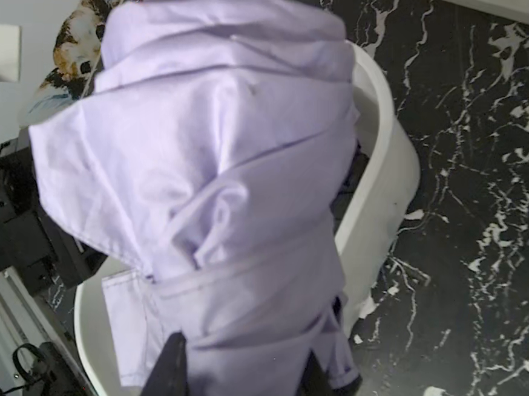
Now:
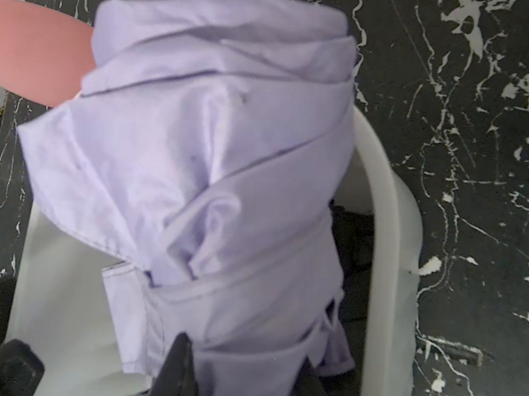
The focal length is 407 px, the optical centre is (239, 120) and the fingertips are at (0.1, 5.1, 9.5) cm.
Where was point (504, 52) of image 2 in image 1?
[524, 82]
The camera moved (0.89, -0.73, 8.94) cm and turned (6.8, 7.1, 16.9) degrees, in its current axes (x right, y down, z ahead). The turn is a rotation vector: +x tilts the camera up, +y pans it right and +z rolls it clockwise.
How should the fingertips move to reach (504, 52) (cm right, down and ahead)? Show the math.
Same point in image 1: (524, 82)
Lens distortion: small
Corrected for the turn = (524, 82) rotated by (-6.8, -7.1, -16.9) degrees = (438, 63)
Disparity in x = 438 - 504 = -66 px
Pixels from centre = 438 - 239 = 199 px
Depth = (focal length * move right - pixels from centre * move ahead) / disparity = (407 * 0.89 - 199 * 8.94) / (-66) = (362.23 - 1779.06) / (-66) = -1416.83 / (-66) = 21.5 cm
Right of the camera ≈ 14.1 cm
Down from the camera ≈ -3.3 cm
Offset = (right, down, depth) - fingertips = (14.1, -3.3, 21.5) - (0.1, 5.1, 9.5) = (14.0, -8.4, 12.0) cm
If I closed now, would that point be between the fingertips? no
